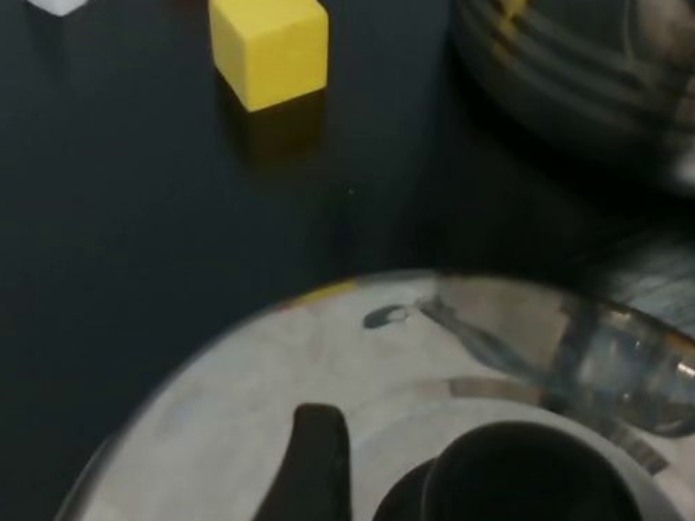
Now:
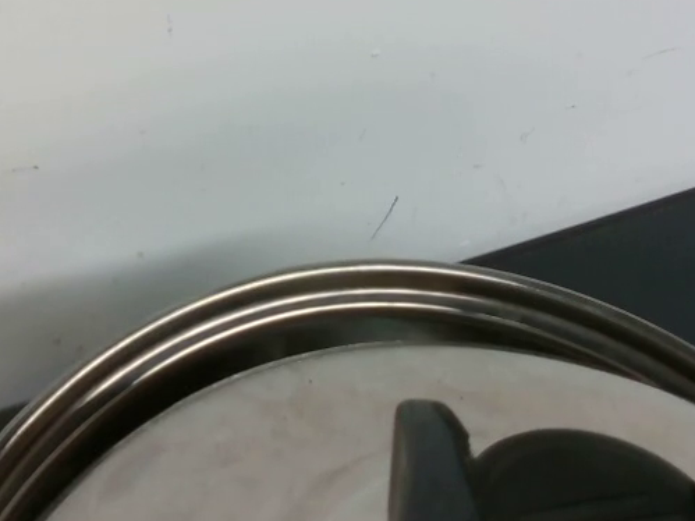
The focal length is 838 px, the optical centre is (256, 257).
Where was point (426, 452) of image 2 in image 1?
on the gripper
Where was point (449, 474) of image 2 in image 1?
on the gripper
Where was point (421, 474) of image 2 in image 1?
on the gripper
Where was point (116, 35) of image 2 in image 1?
out of view
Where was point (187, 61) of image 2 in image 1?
out of view
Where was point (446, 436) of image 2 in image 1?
on the gripper
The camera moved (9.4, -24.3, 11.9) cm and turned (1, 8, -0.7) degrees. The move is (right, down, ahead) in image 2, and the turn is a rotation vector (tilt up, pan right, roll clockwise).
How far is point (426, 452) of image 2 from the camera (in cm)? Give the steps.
Match in image 1: it moves with the camera, so can't triangulate
Depth by eye ~ 9.6 cm
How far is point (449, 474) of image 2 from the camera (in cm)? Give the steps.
Match in image 1: it moves with the camera, so can't triangulate
Depth by eye ~ 9.1 cm
